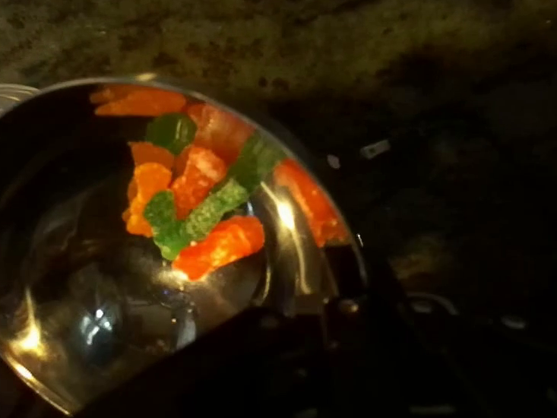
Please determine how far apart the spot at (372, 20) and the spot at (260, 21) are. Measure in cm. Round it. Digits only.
7

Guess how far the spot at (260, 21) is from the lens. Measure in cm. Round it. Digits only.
33

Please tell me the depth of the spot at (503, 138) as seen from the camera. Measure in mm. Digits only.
369

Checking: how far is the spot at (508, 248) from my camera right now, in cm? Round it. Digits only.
41

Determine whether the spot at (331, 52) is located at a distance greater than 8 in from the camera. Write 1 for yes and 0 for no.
1

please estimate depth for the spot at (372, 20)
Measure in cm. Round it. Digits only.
33

